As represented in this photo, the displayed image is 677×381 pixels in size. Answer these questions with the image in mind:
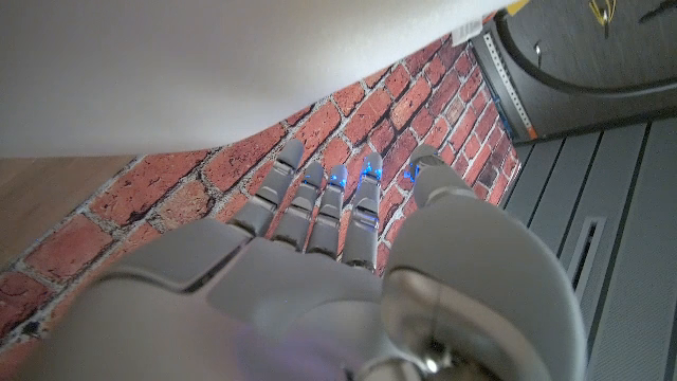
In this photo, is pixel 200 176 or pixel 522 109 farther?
pixel 522 109

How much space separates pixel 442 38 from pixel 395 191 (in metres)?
0.493

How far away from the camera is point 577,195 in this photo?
1473mm

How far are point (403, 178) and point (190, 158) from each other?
513mm

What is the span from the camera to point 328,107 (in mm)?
561

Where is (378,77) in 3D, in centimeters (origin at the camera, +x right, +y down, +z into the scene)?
(9.4, -30.0, 63.2)

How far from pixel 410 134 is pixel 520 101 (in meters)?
1.692

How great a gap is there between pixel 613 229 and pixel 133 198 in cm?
195.4

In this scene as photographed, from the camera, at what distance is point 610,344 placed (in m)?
0.940

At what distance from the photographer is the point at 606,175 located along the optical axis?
144.1 centimetres

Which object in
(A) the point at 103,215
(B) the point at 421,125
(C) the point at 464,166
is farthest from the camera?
(C) the point at 464,166

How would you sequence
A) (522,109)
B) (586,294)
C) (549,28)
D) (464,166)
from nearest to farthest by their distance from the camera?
(464,166), (586,294), (549,28), (522,109)

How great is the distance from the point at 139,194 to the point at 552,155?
2.383 meters

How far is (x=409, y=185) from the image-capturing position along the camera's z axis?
68.4cm

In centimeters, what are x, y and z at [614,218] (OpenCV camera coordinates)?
(144.9, 9.8, 126.1)

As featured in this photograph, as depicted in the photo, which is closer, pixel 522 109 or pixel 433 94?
pixel 433 94

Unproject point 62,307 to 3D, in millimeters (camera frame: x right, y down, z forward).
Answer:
(-423, 152, 357)

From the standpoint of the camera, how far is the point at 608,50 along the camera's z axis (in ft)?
4.175

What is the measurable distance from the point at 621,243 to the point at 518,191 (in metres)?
0.667

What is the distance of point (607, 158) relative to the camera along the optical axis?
150.0 cm

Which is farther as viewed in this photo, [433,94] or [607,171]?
[607,171]

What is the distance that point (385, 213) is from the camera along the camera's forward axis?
64.3 cm

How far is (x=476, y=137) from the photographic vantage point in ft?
2.761
